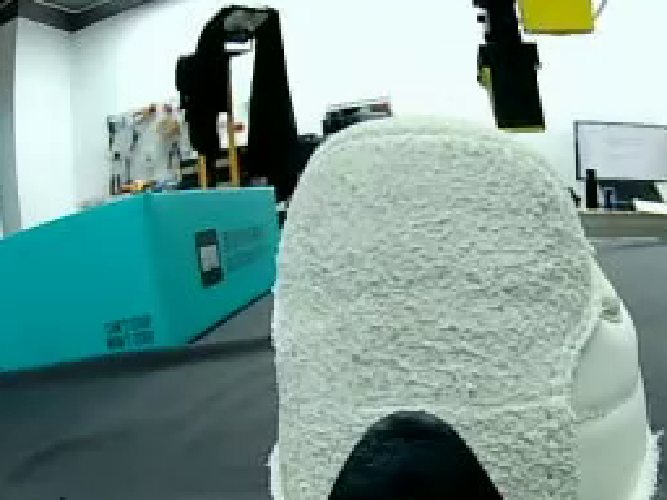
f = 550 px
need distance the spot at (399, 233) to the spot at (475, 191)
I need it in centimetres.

roughly 1.2cm

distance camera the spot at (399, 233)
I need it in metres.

roughly 0.075m

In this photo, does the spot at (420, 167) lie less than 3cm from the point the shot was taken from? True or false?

false

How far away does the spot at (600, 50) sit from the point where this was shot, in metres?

roughly 2.934m

